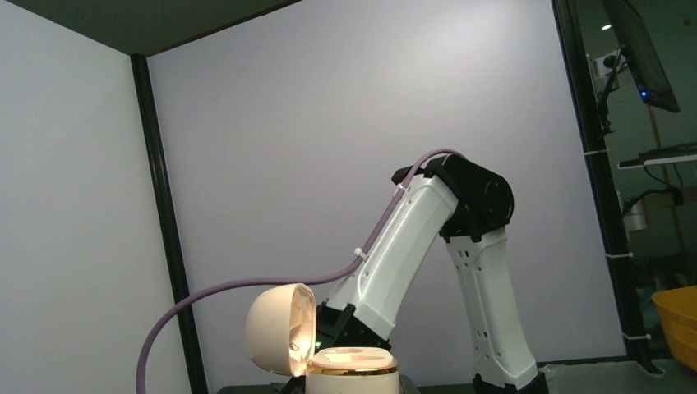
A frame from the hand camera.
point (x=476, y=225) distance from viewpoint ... 413 millimeters
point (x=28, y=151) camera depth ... 673 millimeters
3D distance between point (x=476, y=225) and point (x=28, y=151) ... 812 millimeters
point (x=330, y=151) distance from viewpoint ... 853 millimeters
